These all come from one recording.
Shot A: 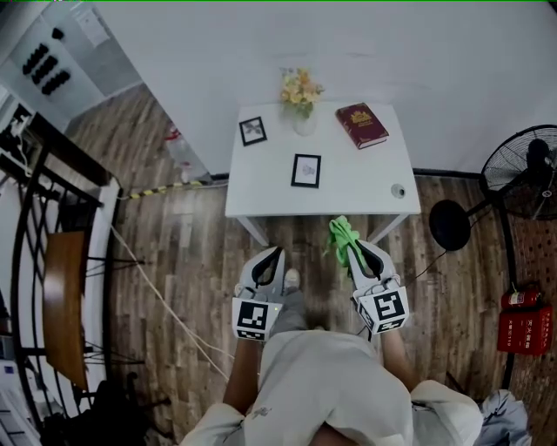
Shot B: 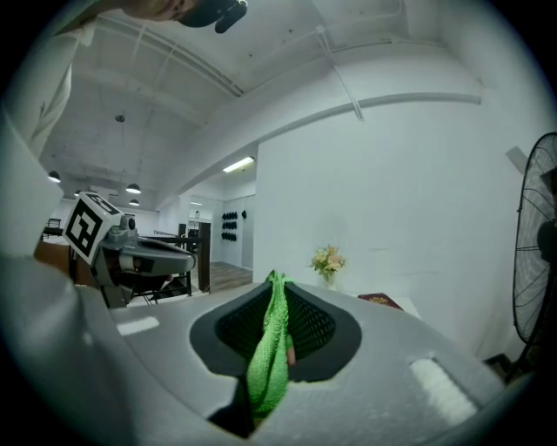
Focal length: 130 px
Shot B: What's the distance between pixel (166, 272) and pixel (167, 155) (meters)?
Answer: Straight line: 5.27 meters.
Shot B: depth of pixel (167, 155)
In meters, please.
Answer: Maybe 3.33 meters.
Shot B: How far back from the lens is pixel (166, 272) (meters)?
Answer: About 0.14 meters.
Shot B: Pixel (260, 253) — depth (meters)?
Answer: I'd estimate 1.17 meters.
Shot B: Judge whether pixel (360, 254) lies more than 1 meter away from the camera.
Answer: No.
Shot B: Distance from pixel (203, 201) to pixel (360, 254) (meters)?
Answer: 5.16 meters
